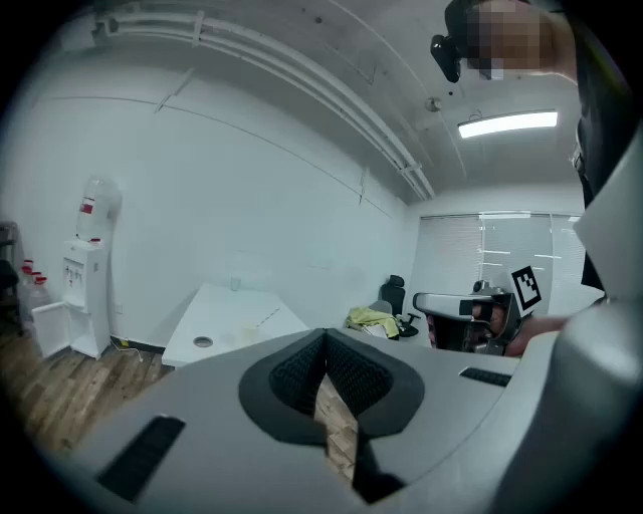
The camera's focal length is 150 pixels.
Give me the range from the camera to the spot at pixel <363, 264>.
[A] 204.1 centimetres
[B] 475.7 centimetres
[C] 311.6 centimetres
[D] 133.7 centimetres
[A]

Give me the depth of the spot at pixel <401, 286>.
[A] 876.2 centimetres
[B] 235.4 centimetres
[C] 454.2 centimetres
[B]

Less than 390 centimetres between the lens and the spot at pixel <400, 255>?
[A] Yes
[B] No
[A]

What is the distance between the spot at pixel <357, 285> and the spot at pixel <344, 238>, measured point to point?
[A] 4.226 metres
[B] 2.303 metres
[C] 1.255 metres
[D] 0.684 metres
[D]

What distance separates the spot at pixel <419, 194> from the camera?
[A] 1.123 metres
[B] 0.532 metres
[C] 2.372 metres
[C]

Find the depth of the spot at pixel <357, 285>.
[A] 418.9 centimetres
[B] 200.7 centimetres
[B]

